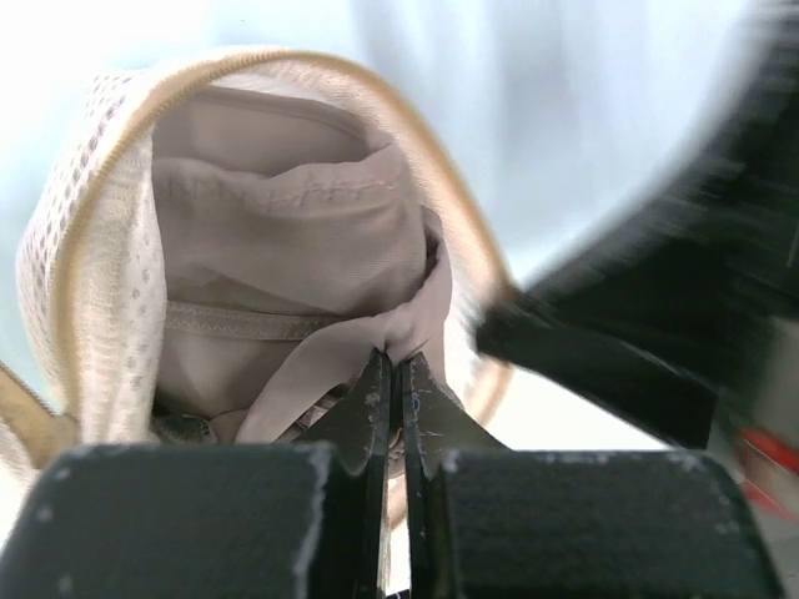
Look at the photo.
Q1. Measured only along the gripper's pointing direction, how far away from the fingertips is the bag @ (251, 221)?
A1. 2.5 centimeters

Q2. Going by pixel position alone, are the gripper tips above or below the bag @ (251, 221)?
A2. below

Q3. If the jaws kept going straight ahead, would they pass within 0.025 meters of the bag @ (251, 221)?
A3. no

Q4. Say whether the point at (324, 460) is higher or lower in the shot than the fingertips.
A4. lower

